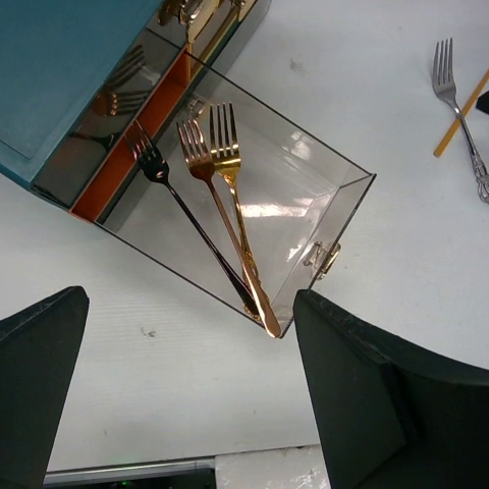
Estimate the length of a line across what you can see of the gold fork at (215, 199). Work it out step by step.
Physical size: about 20.7 cm
Opposite edges: (184, 122), (269, 334)
Size in pixels = sqrt((269 - 184)^2 + (334 - 122)^2) = 228 px
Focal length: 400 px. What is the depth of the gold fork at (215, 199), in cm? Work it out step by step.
Distance = focal length * physical size / size in pixels = 400 * 20.7 / 228 = 36.3 cm
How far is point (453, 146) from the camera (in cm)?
47.2
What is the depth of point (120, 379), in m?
0.437
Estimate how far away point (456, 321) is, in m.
0.455
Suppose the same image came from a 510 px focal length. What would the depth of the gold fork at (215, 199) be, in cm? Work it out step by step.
Distance = focal length * physical size / size in pixels = 510 * 20.7 / 228 = 46.3 cm
